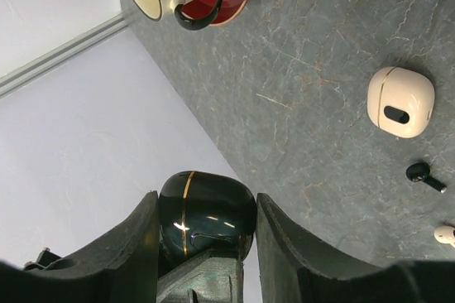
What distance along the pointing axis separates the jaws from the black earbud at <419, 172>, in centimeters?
8cm.
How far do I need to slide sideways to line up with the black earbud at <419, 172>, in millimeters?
Right: 172mm.
